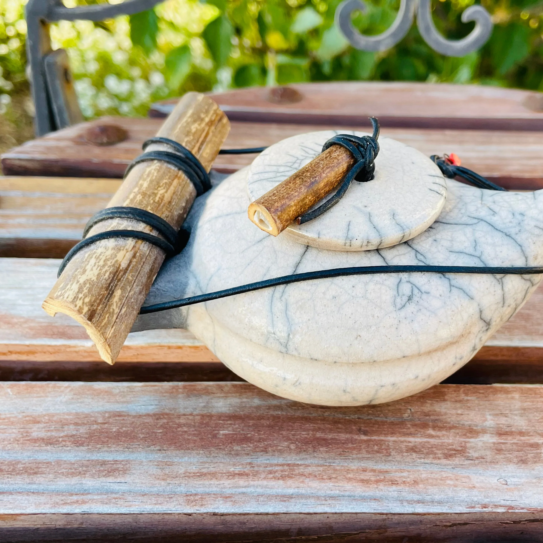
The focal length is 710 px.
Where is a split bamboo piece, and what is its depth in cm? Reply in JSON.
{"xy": [125, 259], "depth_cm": 27.6}
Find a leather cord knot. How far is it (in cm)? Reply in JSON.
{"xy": [358, 170], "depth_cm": 28.1}
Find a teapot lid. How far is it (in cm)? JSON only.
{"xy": [361, 203], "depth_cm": 27.7}
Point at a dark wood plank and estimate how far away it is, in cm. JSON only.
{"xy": [428, 106], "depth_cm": 53.4}
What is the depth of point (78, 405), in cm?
31.7
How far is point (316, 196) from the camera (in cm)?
27.0
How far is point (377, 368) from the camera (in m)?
0.279
